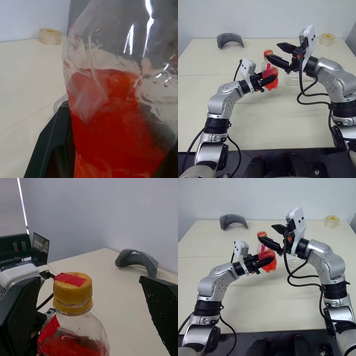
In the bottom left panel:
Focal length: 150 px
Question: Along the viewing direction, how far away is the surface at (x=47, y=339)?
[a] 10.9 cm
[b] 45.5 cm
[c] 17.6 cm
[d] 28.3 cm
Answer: a

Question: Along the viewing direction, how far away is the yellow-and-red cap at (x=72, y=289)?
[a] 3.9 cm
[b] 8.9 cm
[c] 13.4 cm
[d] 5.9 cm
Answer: b

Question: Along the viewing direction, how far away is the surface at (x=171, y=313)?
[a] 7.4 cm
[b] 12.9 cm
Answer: a

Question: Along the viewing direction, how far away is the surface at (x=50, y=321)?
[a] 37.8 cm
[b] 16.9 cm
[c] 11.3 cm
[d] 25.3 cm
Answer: c

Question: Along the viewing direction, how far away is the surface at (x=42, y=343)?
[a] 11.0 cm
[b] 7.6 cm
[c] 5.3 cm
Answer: a

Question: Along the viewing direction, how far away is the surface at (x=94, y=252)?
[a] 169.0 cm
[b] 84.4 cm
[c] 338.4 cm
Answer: b

